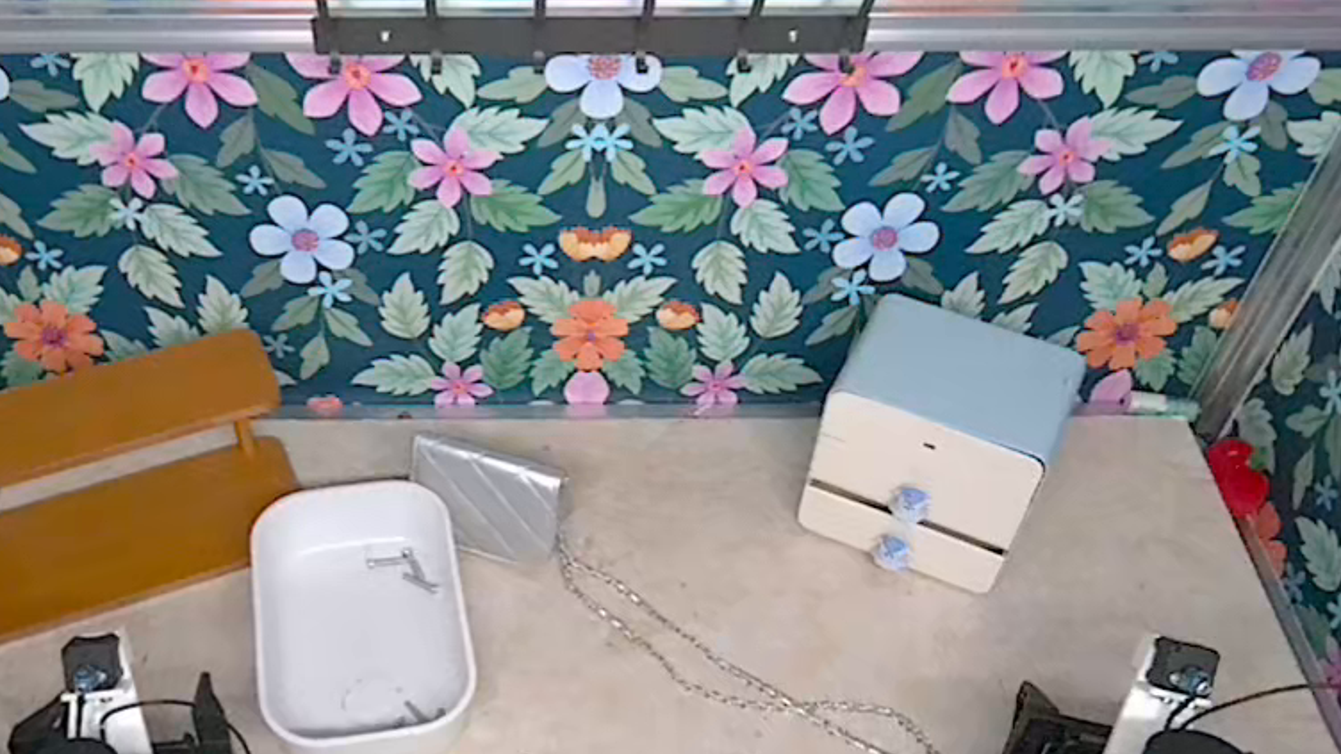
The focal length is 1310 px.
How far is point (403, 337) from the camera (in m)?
1.196
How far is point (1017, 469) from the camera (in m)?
0.983
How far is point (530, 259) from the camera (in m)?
1.141
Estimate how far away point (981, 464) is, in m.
0.983
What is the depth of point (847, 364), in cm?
104.7
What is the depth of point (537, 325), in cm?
119.1
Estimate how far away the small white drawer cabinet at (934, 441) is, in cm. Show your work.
True size ≈ 21.2 cm
Endpoints: (888, 562), (979, 320)
Size in the image = √((979 - 888)² + (562 - 320)²) = 259 px
Distance from the camera = focal length · true size / size in the image = 1310 · 21.2 / 259 = 107.2 cm
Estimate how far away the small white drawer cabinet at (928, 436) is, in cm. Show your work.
True size ≈ 18.0 cm
Endpoints: (814, 393), (1041, 479)
Size in the image = √((1041 - 814)² + (479 - 393)²) = 243 px
Distance from the camera = focal length · true size / size in the image = 1310 · 18.0 / 243 = 97.0 cm
